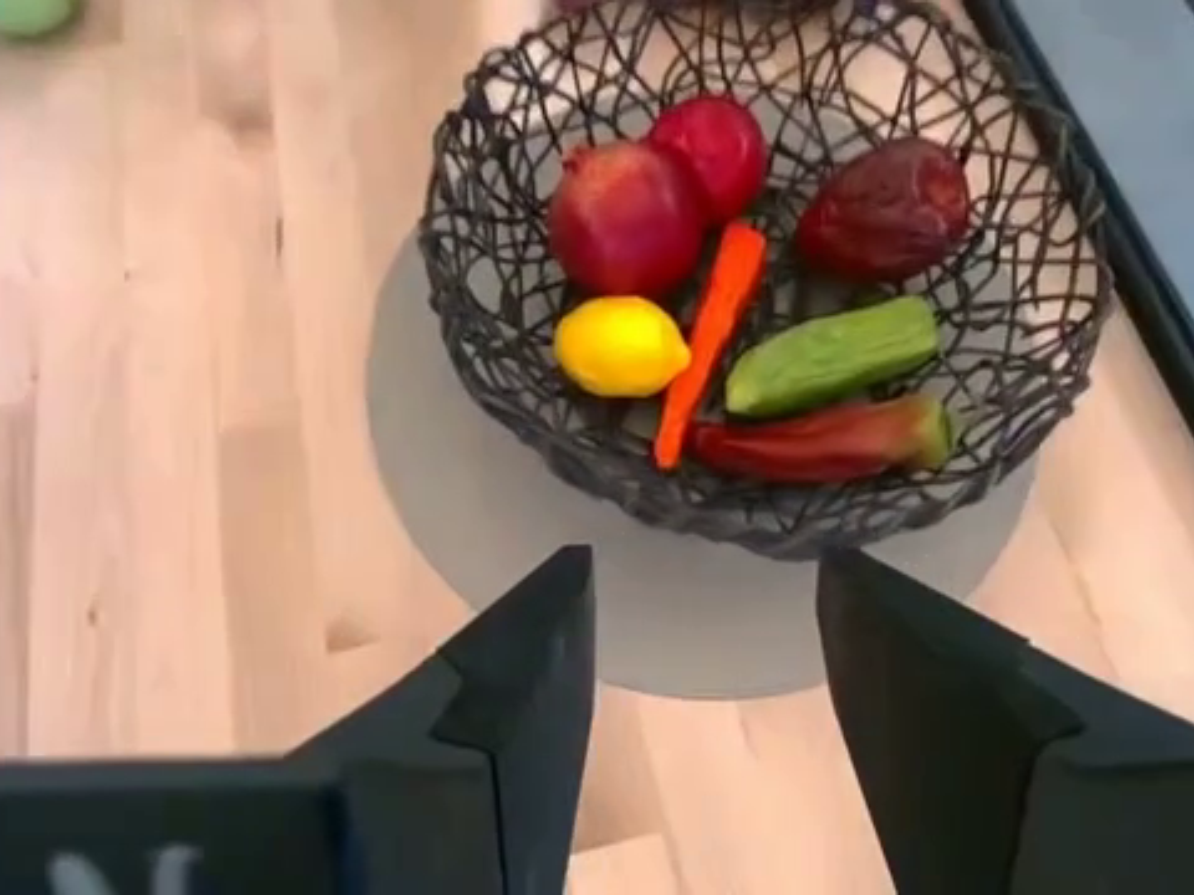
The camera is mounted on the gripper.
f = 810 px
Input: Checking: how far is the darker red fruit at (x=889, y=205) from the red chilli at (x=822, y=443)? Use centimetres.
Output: Around 12.5 centimetres
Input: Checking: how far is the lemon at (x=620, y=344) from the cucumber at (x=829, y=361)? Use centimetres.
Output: Around 10.6 centimetres
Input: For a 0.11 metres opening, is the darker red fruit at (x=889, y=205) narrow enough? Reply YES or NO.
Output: YES
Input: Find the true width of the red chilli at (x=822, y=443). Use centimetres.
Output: Around 3.3 centimetres
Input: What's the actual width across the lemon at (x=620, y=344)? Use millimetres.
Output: Around 68 millimetres
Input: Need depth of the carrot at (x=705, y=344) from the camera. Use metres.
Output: Around 0.419 metres
